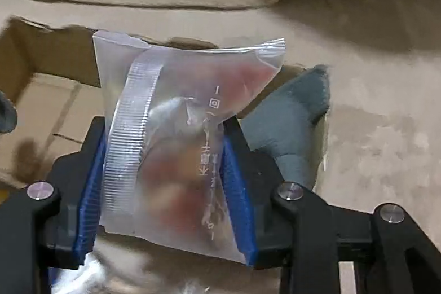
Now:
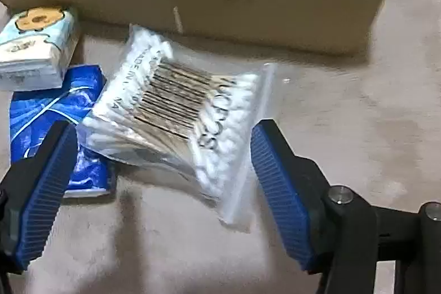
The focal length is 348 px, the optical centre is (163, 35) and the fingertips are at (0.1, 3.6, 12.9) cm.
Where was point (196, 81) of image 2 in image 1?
out of view
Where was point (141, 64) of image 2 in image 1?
[78, 284]
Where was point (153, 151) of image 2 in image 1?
out of view
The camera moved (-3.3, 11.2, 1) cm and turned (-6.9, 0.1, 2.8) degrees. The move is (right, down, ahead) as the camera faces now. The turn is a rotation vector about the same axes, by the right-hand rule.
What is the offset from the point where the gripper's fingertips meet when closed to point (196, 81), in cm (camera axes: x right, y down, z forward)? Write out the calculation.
Same point in image 1: out of view, so can't triangulate
Depth ≈ 16.4 cm
Right of the camera = (x - centre x) * depth / focal length = (196 - 163) * 16.4 / 348 = 1.6 cm
Down from the camera = (y - centre y) * depth / focal length = (81 - 35) * 16.4 / 348 = 2.2 cm
From the fingertips = (right, down, depth) - fingertips = (1.6, 2.2, 16.4) - (0.1, 3.6, 12.9) = (1.5, -1.4, 3.5) cm
If I closed now, would that point be between the fingertips? no
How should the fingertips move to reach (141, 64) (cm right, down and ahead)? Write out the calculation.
Same point in image 1: (78, 284)
Lens distortion: too large to triangulate
Depth ≈ 16.6 cm
Right of the camera = (x - centre x) * depth / focal length = (141 - 163) * 16.6 / 348 = -1.0 cm
Down from the camera = (y - centre y) * depth / focal length = (64 - 35) * 16.6 / 348 = 1.4 cm
From the fingertips = (right, down, depth) - fingertips = (-1.0, 1.4, 16.6) - (0.1, 3.6, 12.9) = (-1.1, -2.2, 3.7) cm
If I closed now, would that point be between the fingertips? no
